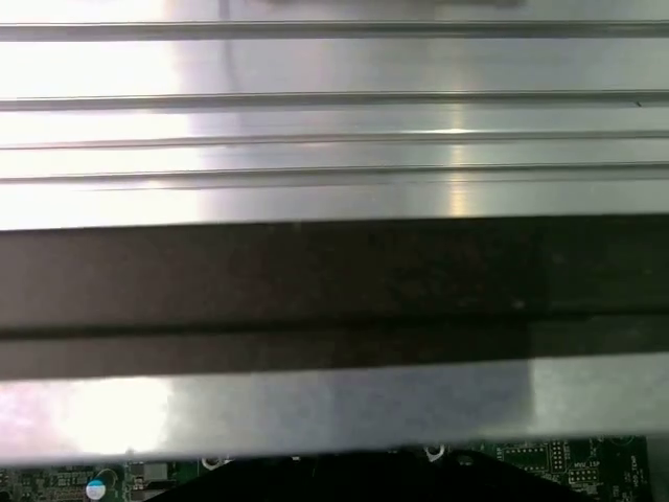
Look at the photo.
The ribbed metal table at [336, 137] has a depth from the camera of 8 inches.
The z-distance from the camera to pixel [124, 80] is 8 inches.
The camera depth at pixel [645, 460] is 7 inches.
Taking depth into account, pixel [229, 149] and the ribbed metal table at [336, 137] are 2 inches apart.
The camera's distance to pixel [229, 149] comes out to 8 inches.
The picture puts pixel [239, 139] at a depth of 8 inches.
